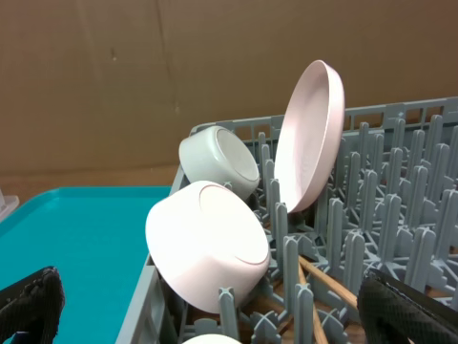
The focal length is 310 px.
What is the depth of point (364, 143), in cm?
47.6
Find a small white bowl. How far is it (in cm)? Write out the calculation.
Pixel: (206, 238)
Edges: (177, 191), (240, 301)
Span in pixels = √((240 − 177)² + (301 − 191)²) = 127 px
Physical span ≈ 10.3 cm
Distance = focal length × physical span / span in pixels = 310 × 10.3 / 127 = 25.1 cm
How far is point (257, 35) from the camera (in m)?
0.534
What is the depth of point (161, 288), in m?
0.246
